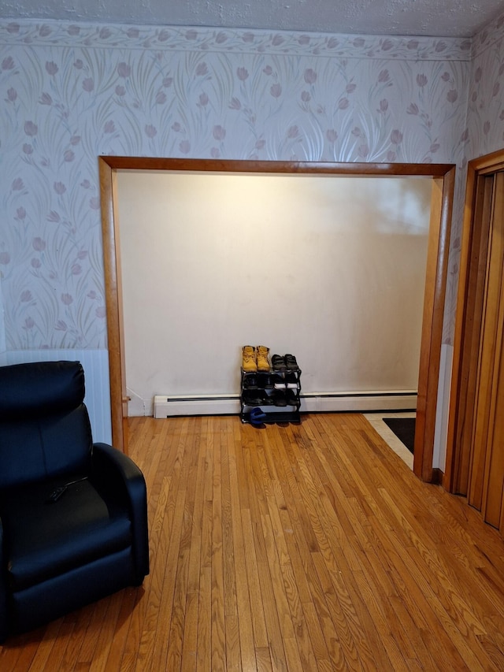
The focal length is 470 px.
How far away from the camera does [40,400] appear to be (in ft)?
7.38

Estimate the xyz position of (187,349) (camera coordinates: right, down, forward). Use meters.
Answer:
(-0.56, 0.12, 4.11)

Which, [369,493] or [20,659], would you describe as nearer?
[20,659]

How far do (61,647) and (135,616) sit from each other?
0.96ft

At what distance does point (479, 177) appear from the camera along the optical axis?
2.62 meters

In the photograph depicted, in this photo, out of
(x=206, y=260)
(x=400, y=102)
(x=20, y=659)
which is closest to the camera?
(x=20, y=659)

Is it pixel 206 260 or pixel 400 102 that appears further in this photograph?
pixel 206 260

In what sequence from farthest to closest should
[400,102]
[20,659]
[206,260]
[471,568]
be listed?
[206,260]
[400,102]
[471,568]
[20,659]

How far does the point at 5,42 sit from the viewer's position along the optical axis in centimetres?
244

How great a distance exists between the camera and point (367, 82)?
2652mm

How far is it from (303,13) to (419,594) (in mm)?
2806

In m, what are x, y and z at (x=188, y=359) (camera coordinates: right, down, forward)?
(-0.55, 0.21, 4.13)

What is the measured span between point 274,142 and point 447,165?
1.01 metres

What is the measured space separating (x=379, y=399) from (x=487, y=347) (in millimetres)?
1697

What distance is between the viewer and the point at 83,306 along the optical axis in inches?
106

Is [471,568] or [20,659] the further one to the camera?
[471,568]

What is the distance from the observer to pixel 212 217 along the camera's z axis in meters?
3.94

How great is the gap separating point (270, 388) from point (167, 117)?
2.28 m

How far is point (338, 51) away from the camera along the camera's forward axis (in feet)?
8.55

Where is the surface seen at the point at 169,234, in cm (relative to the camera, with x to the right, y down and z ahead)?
(-68, -84, 392)

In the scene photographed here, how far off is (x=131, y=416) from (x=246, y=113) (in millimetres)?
2659

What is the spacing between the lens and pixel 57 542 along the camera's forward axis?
1.79 m

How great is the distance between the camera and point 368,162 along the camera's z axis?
2717mm
